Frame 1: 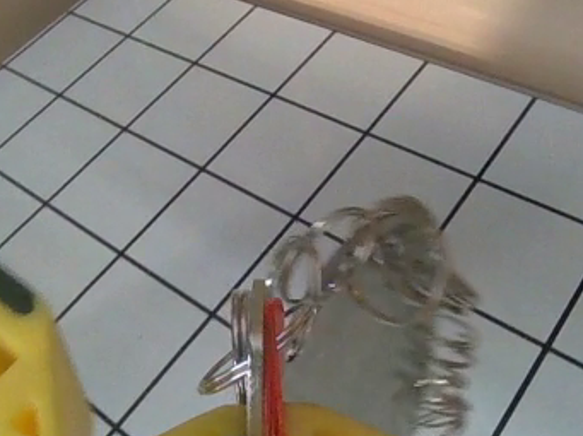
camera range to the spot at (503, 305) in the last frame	0.46 meters
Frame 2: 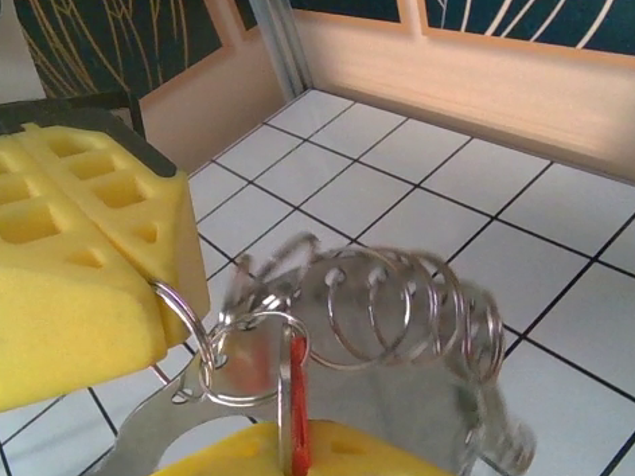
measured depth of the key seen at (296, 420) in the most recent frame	0.08 meters
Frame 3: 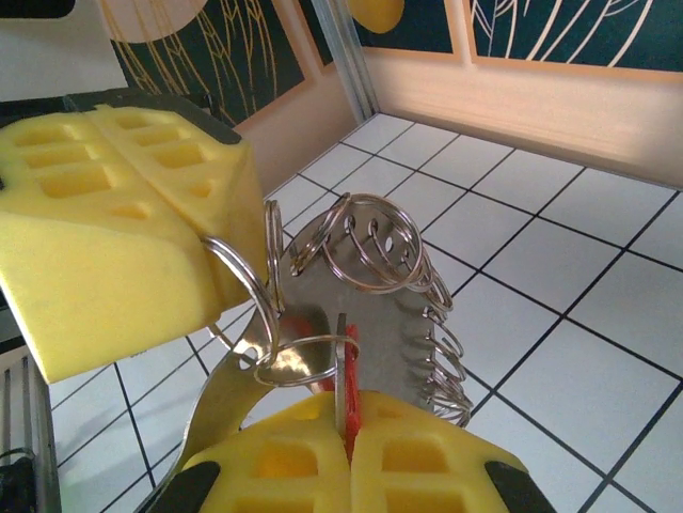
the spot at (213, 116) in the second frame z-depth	0.81 meters
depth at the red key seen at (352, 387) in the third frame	0.08 meters
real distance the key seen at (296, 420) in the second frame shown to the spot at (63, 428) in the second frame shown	0.51 meters
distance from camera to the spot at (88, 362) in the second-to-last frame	0.09 meters
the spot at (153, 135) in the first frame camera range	0.61 meters
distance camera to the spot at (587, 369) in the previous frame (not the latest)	0.40 meters
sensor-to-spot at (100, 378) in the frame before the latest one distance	0.09 meters
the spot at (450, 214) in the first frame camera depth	0.51 meters
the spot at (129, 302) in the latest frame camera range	0.06 meters
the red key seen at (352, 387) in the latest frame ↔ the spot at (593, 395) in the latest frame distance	0.34 meters
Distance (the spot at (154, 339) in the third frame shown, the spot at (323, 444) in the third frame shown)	0.03 meters
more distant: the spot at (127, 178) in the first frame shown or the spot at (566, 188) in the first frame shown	the spot at (127, 178) in the first frame shown
